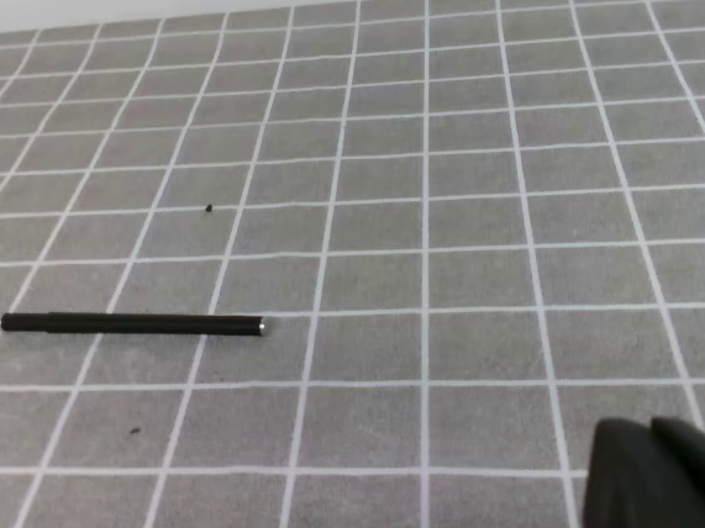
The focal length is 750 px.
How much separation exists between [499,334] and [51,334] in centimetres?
23.0

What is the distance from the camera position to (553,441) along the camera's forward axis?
0.329m

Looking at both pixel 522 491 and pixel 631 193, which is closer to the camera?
pixel 522 491

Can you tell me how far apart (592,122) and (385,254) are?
18.7cm

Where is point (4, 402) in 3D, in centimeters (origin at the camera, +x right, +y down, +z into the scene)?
(-16.4, 6.6, 35.3)

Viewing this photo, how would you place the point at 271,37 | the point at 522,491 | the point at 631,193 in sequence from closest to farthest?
the point at 522,491, the point at 631,193, the point at 271,37

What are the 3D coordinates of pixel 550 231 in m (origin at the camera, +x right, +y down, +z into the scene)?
(0.112, -0.019, 0.431)

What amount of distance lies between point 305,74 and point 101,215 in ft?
0.648

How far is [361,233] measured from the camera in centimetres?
43.5

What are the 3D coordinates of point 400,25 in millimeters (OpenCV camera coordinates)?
(39, -194, 617)

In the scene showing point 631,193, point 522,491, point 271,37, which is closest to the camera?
point 522,491

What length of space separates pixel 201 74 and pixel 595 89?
29.2 centimetres

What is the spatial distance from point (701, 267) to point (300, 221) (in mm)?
220

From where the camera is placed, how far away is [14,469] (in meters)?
0.328

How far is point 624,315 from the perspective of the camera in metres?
0.381

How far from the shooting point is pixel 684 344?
364mm

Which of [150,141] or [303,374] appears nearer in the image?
[303,374]

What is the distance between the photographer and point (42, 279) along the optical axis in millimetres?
419

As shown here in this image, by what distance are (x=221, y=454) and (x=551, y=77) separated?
14.57 inches

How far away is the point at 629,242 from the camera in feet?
1.381

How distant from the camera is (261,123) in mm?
522

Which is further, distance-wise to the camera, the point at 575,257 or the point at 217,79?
the point at 217,79

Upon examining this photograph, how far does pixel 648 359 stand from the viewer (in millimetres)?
359
